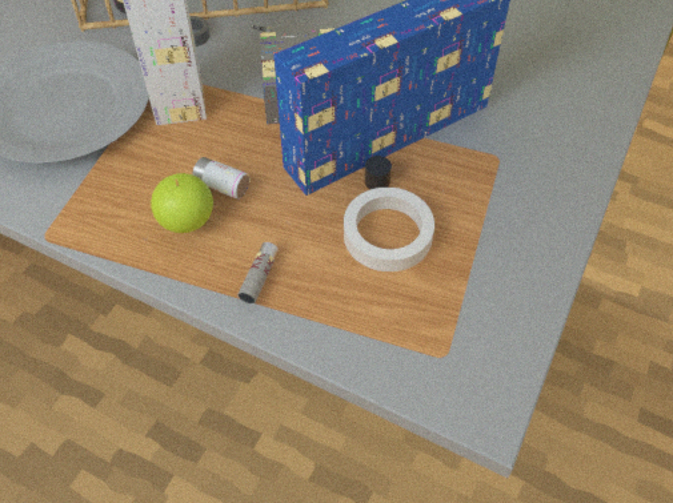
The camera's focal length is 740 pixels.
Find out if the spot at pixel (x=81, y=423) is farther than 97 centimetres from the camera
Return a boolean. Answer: True
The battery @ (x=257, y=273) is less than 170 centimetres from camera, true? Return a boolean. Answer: True
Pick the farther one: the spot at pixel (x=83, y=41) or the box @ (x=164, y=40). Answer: The spot at pixel (x=83, y=41)
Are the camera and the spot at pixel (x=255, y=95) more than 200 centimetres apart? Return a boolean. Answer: False
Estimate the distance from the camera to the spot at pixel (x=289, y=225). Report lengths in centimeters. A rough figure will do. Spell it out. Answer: Eighty-seven centimetres
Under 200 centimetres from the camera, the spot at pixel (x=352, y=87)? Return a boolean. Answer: True
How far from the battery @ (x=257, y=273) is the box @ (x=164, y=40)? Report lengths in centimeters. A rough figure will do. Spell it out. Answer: Thirty centimetres
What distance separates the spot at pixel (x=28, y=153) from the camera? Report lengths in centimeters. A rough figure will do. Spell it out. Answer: Ninety-two centimetres
